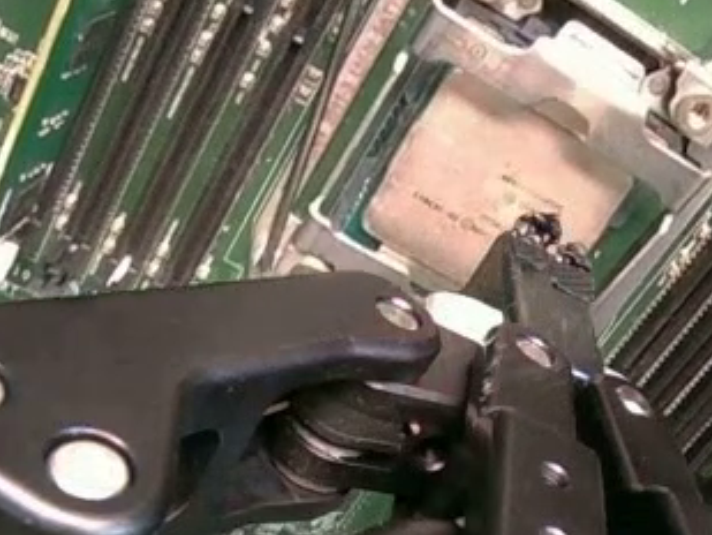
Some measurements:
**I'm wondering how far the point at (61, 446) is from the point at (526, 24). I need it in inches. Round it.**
5 inches.

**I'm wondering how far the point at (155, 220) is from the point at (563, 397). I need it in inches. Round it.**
4 inches.

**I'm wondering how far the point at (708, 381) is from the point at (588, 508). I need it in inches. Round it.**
5 inches.

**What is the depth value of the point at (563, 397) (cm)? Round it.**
11 centimeters.

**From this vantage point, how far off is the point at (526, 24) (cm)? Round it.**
17 centimeters.

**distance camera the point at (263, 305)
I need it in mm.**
103 millimeters.

